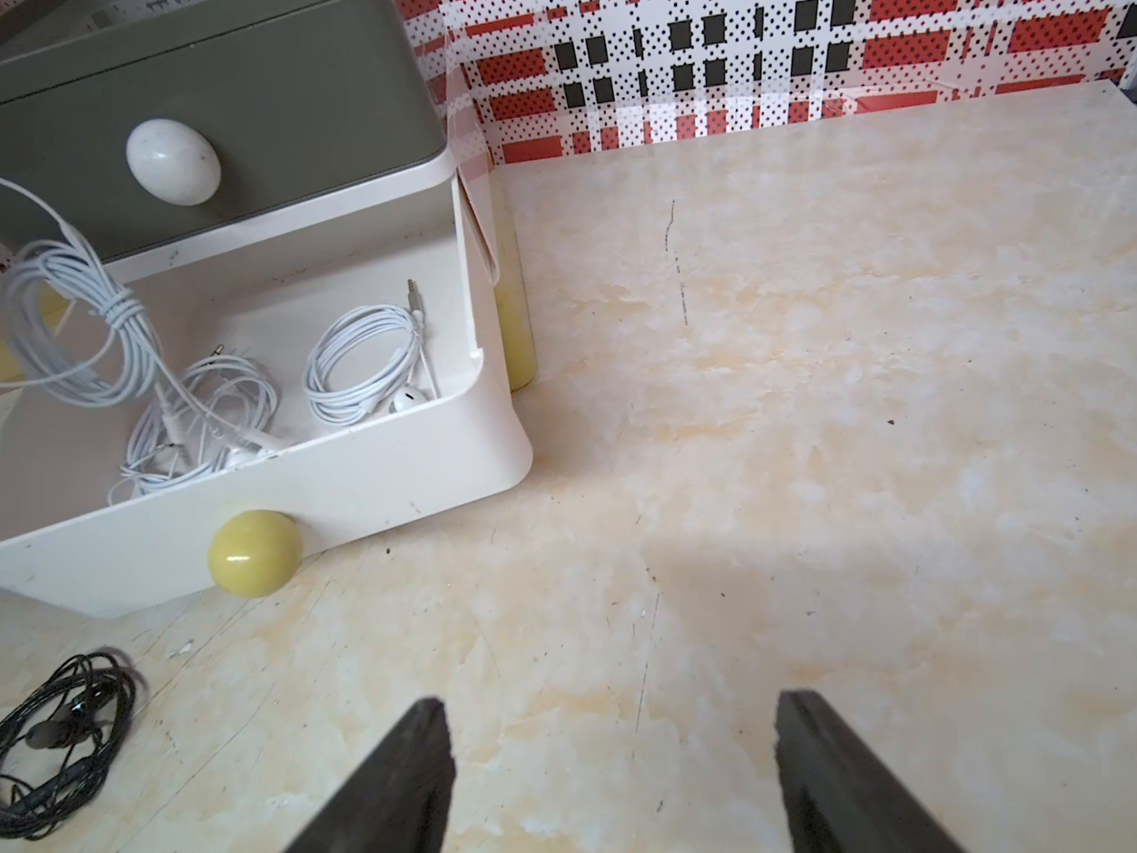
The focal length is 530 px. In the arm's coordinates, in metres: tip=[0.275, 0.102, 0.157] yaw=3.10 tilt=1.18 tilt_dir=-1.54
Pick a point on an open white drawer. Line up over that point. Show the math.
Open white drawer: at (92, 559)
Going straight down, the gripper lands at: (681, 839)
Offset right in the image: about -0.198 m
Offset up in the image: about 0.069 m
Image right, in the arm's axes = (cos(yaw), sin(yaw)) = (cos(3.10), sin(3.10)) = (-0.999, 0.042)
Image up, in the arm's axes = (-sin(yaw), cos(yaw)) = (-0.042, -0.999)
Move = offset right * image right + offset up * image up = -0.198 * (-0.999, 0.042) + 0.069 * (-0.042, -0.999) = (0.195, -0.077) m
Target = tip + move = (0.275, 0.102) + (0.195, -0.077) = (0.470, 0.025) m
Distance to move = sqrt(0.195^2 + (-0.077)^2) = 0.210 m
Lined up to begin with (within 0.02 m)? 0.210 >= 0.02, so no
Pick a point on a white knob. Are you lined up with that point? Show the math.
White knob: at (173, 161)
Going straight down, the gripper lands at: (681, 839)
Offset right in the image: about -0.163 m
Offset up in the image: about 0.181 m
Image right, in the arm's axes = (cos(yaw), sin(yaw)) = (cos(3.10), sin(3.10)) = (-0.999, 0.042)
Image up, in the arm's axes = (-sin(yaw), cos(yaw)) = (-0.042, -0.999)
Move = offset right * image right + offset up * image up = -0.163 * (-0.999, 0.042) + 0.181 * (-0.042, -0.999) = (0.155, -0.188) m
Target = tip + move = (0.275, 0.102) + (0.155, -0.188) = (0.430, -0.086) m
Distance to move = sqrt(0.155^2 + (-0.188)^2) = 0.244 m
Lined up (within 0.02 m)? 0.244 >= 0.02, so no
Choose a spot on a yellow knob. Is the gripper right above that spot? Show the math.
Yellow knob: at (254, 554)
Going straight down, the gripper lands at: (681, 839)
Offset right in the image: about -0.133 m
Offset up in the image: about 0.067 m
Image right, in the arm's axes = (cos(yaw), sin(yaw)) = (cos(3.10), sin(3.10)) = (-0.999, 0.042)
Image up, in the arm's axes = (-sin(yaw), cos(yaw)) = (-0.042, -0.999)
Move = offset right * image right + offset up * image up = -0.133 * (-0.999, 0.042) + 0.067 * (-0.042, -0.999) = (0.130, -0.073) m
Target = tip + move = (0.275, 0.102) + (0.130, -0.073) = (0.405, 0.029) m
Distance to move = sqrt(0.130^2 + (-0.073)^2) = 0.149 m
Lined up (within 0.02 m)? 0.149 >= 0.02, so no
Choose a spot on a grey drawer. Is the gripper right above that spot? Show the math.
Grey drawer: at (305, 92)
Going straight down, the gripper lands at: (681, 839)
Offset right in the image: about -0.118 m
Offset up in the image: about 0.213 m
Image right, in the arm's axes = (cos(yaw), sin(yaw)) = (cos(3.10), sin(3.10)) = (-0.999, 0.042)
Image up, in the arm's axes = (-sin(yaw), cos(yaw)) = (-0.042, -0.999)
Move = offset right * image right + offset up * image up = -0.118 * (-0.999, 0.042) + 0.213 * (-0.042, -0.999) = (0.109, -0.218) m
Target = tip + move = (0.275, 0.102) + (0.109, -0.218) = (0.384, -0.116) m
Distance to move = sqrt(0.109^2 + (-0.218)^2) = 0.244 m
Lined up (within 0.02 m)? 0.244 >= 0.02, so no
